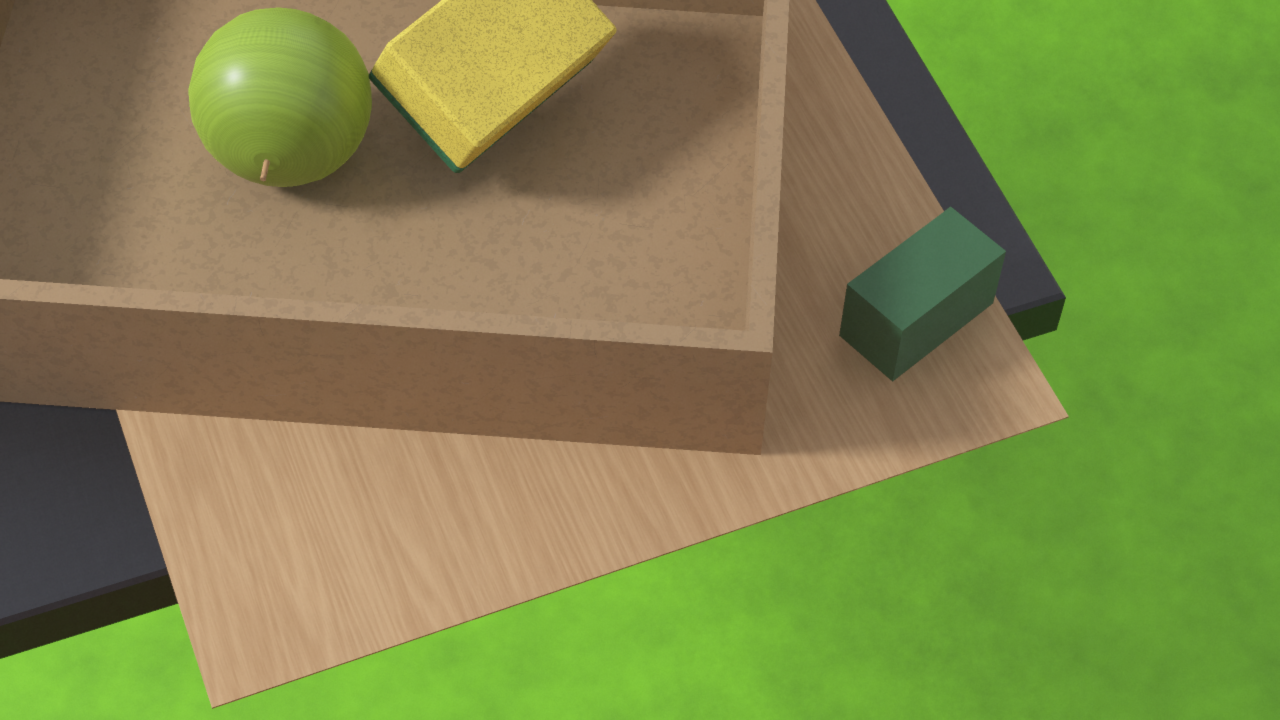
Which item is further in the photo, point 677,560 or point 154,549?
point 677,560

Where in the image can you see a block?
(921, 293)

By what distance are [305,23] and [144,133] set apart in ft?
0.367

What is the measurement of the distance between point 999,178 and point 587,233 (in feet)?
4.299

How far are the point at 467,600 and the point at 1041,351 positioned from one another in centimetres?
131.4

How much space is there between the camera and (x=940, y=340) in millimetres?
979

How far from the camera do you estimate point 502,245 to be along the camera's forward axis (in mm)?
1006

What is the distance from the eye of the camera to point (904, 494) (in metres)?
2.041

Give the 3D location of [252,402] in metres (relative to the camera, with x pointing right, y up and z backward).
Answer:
(-0.162, -0.018, -0.943)

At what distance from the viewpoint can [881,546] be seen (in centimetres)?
200.9

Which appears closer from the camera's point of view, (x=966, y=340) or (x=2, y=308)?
(x=2, y=308)

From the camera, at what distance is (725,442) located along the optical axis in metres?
0.942

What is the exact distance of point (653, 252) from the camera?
1.005 metres

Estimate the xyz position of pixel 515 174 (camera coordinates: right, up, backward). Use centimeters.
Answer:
(-5.7, 8.5, -103.0)

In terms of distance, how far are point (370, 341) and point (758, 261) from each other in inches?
6.29

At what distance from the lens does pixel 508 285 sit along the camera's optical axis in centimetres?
99.3

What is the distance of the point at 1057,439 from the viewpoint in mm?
2078

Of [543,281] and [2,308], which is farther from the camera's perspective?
[543,281]
